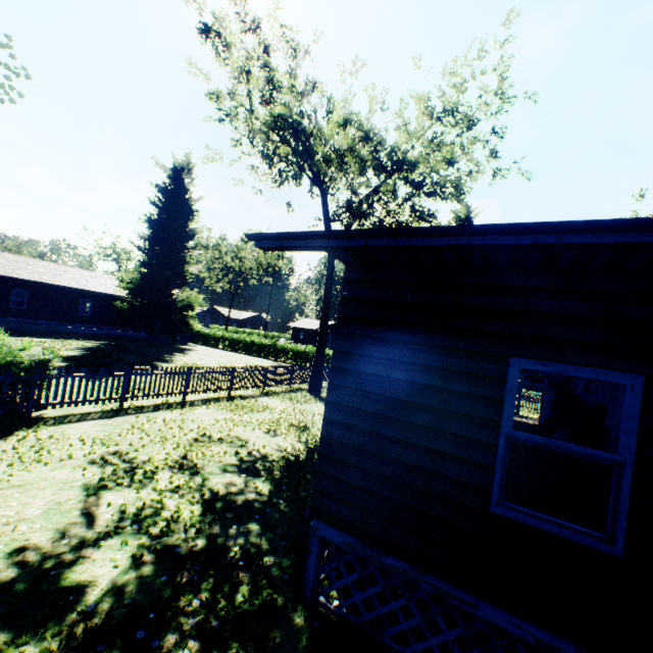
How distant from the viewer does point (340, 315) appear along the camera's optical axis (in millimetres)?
4426

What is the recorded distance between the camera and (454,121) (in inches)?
718

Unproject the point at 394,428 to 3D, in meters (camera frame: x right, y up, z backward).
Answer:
(0.81, -1.22, -3.92)

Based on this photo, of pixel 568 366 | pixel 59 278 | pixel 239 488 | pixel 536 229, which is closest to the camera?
pixel 536 229

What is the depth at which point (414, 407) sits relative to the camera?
12.6 ft

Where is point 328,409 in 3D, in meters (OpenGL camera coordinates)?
(0.02, -1.12, -4.38)

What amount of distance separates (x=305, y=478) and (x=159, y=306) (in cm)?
2964

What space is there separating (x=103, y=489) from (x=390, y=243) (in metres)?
6.95

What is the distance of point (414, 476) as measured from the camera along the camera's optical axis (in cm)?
375

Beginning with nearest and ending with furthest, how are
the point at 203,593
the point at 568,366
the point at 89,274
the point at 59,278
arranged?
the point at 568,366, the point at 203,593, the point at 59,278, the point at 89,274

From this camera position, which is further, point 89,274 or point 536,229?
point 89,274

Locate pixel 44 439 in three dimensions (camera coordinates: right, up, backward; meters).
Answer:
(-6.79, -2.72, -7.86)

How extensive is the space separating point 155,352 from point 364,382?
27597 mm

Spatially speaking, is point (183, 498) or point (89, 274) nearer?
point (183, 498)

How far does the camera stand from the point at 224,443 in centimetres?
940

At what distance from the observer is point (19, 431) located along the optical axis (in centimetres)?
819

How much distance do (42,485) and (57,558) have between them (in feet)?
7.59

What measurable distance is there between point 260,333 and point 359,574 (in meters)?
77.0

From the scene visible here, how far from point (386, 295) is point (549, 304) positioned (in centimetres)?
172

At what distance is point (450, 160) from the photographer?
16859mm

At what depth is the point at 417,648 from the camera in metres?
3.63

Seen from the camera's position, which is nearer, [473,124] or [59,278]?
[473,124]

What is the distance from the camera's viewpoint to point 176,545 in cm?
497
